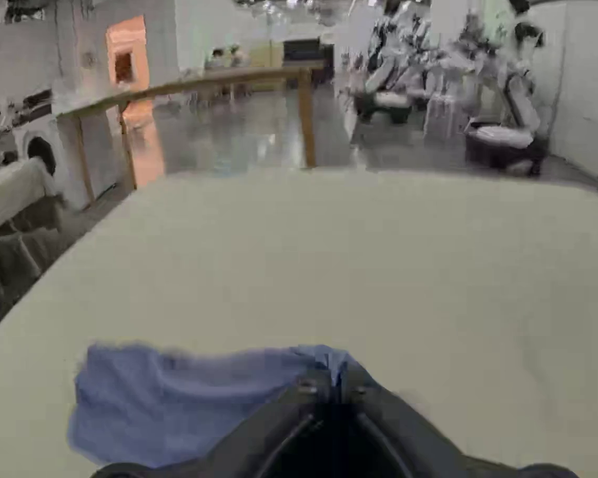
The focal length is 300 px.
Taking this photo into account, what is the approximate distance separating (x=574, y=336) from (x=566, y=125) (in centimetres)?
323.5

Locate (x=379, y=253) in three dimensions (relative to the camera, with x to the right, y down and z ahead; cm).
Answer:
(13.7, 2.5, 49.4)

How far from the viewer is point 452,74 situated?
9.705 feet

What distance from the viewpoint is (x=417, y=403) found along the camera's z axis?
0.27 m

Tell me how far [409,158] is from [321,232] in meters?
2.10

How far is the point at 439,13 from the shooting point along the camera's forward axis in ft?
13.01

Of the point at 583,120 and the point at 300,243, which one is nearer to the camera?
the point at 300,243

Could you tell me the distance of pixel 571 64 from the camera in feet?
5.83

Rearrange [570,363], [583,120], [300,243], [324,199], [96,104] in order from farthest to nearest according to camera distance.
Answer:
[583,120]
[96,104]
[324,199]
[300,243]
[570,363]

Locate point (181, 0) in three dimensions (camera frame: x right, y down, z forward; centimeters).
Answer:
(-270.9, -507.8, 481.5)

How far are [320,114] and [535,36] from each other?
3185 millimetres

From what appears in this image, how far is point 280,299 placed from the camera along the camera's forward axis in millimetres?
422

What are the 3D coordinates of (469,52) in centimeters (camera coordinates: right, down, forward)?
(136.9, -155.9, 187.2)

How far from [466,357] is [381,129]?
130.73 inches

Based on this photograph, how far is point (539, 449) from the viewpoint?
7.18 inches

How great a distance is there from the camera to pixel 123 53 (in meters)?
5.40

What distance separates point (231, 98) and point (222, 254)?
6.34 m

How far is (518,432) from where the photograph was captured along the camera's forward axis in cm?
20.7

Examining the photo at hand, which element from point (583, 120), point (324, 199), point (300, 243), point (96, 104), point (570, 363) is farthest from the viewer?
point (583, 120)

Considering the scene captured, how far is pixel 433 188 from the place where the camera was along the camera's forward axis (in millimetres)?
709

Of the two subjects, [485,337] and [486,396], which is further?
[485,337]

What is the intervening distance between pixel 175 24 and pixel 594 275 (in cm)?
724.3
